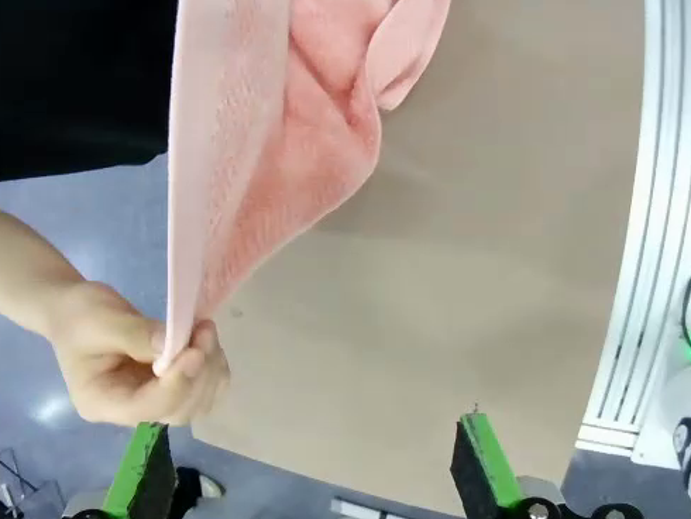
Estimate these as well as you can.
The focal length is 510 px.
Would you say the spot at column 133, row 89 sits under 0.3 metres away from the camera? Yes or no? no
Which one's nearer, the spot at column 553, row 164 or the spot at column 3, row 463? the spot at column 553, row 164
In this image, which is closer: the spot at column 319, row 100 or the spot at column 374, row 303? the spot at column 319, row 100
